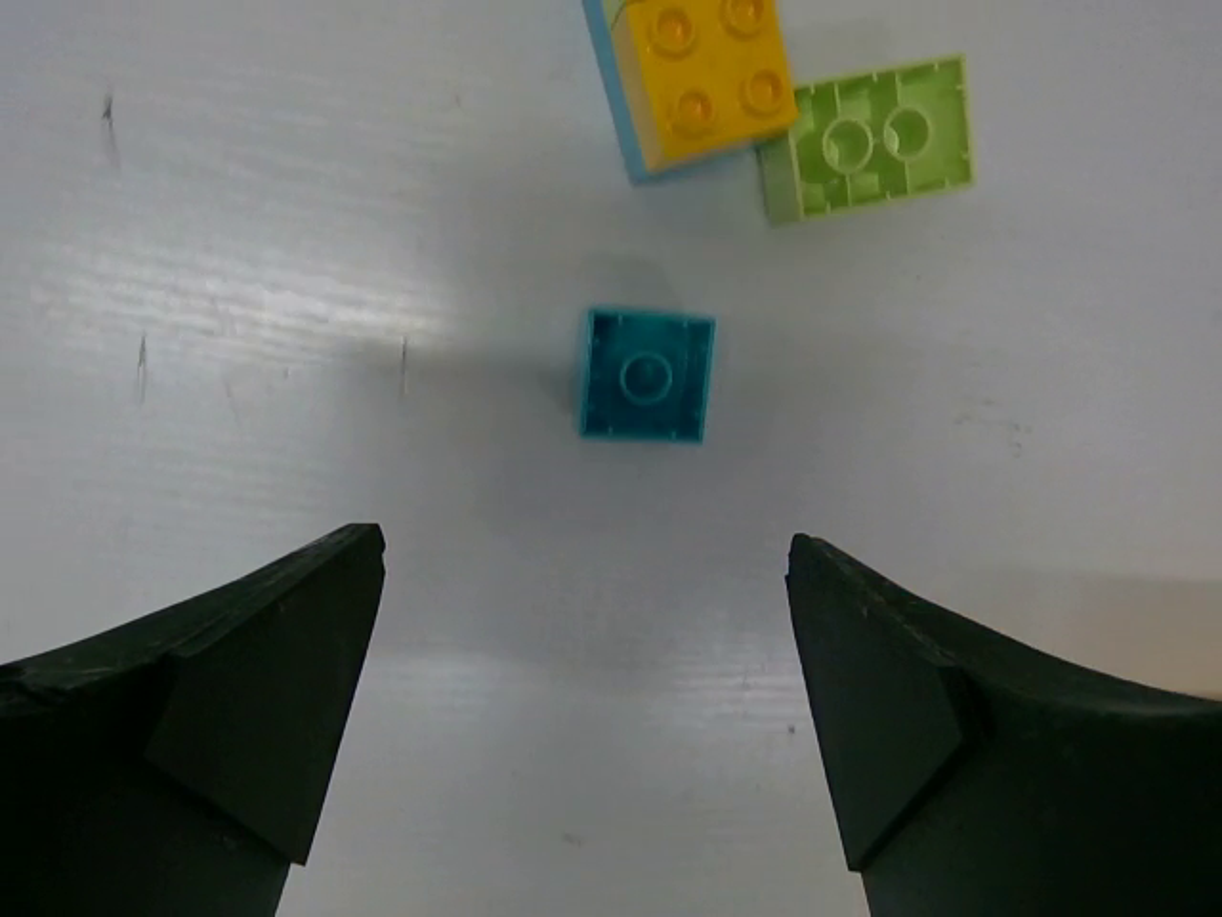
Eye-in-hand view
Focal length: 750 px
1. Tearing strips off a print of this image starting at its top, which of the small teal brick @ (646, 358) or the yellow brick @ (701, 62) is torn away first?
the yellow brick
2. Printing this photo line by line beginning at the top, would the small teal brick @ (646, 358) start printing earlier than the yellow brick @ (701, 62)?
no
